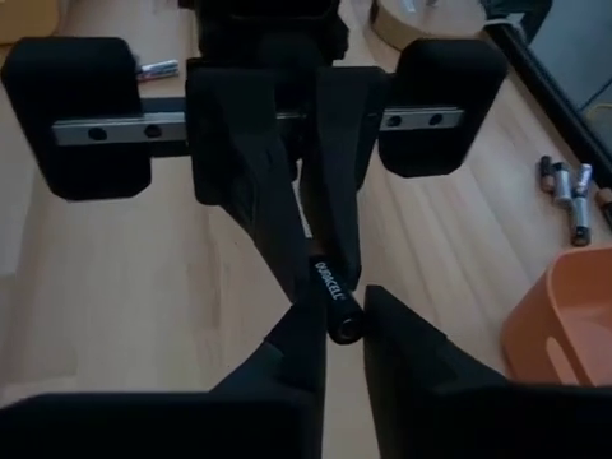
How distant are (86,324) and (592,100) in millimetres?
2421

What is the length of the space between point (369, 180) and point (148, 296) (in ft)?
0.700

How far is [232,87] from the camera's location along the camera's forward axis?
0.455ft

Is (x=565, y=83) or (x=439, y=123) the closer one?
(x=439, y=123)

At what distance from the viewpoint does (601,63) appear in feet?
7.299

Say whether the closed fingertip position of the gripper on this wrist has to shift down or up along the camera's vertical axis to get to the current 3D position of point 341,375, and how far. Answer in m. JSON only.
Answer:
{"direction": "down", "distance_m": 0.080}

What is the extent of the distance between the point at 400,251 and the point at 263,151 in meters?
0.234

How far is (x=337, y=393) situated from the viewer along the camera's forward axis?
275mm

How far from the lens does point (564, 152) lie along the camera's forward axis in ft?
1.472

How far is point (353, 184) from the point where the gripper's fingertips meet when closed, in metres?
0.042

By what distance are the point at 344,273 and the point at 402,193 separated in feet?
0.913

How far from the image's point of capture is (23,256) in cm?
29.2

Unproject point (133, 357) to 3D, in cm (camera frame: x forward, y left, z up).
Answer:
(26.7, 11.3, -8.4)

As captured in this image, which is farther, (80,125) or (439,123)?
(439,123)

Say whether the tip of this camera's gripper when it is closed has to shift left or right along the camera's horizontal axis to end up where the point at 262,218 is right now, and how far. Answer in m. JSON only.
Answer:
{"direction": "left", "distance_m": 0.021}

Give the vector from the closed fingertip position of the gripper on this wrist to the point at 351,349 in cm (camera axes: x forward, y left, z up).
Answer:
(18.4, -2.5, -6.6)

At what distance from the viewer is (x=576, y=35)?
2356 mm

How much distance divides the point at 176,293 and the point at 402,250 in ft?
0.597

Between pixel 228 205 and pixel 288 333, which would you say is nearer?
pixel 288 333

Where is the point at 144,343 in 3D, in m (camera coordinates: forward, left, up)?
(0.273, 0.108, -0.076)

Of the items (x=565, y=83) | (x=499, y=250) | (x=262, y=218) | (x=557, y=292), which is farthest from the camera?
(x=565, y=83)

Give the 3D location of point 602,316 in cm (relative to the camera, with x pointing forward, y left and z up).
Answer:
(33.8, -23.8, -7.0)

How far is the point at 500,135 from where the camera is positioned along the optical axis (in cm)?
44.7

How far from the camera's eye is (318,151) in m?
0.143

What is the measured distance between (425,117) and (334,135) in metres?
0.058

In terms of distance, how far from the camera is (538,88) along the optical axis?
49.0 cm

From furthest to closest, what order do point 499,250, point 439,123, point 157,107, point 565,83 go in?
1. point 565,83
2. point 499,250
3. point 439,123
4. point 157,107
